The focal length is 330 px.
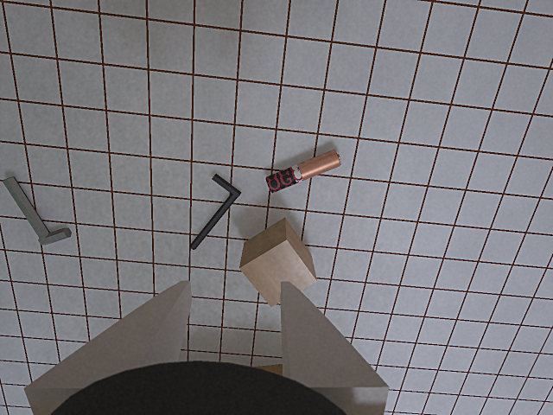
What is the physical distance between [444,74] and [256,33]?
106mm

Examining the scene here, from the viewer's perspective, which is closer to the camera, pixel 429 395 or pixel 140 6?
pixel 140 6

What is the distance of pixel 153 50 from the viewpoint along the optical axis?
178mm

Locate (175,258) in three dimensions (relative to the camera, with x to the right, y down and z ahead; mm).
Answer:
(-68, 34, 223)

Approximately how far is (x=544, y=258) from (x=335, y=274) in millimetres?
142

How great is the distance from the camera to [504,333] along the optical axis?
0.814 ft

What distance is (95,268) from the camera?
0.23 meters

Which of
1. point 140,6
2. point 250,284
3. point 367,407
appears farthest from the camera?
point 250,284

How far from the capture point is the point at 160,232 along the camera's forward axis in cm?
21.6

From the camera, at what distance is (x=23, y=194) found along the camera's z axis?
20.3 cm

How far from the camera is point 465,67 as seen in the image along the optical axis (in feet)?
0.60

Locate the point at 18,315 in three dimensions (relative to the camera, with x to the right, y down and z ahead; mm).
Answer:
(-186, 78, 239)

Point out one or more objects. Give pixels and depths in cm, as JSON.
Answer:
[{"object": "battery", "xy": [303, 171], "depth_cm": 19.2}, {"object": "hex key", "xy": [219, 212], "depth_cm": 20.7}, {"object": "block", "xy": [276, 261], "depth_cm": 18.8}]

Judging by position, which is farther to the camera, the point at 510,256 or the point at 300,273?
the point at 510,256

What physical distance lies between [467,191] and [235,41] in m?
0.17

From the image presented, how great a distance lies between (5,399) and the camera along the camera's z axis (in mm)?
268

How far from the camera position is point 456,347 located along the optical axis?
0.25 metres
